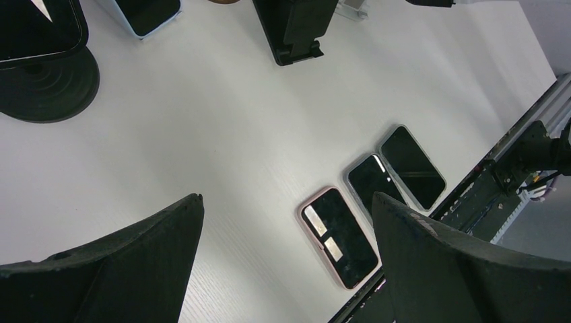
The TCP must translate sideways to align with the black round-base pole stand seen at (48, 90), by 26 cm to the left.
The separation between the fingertips and the phone seen at (326, 215) measures 29 cm.
Moving straight along its axis, the tool tip reaches the level of the black round-base pole stand seen at (48, 90) after 18 cm.
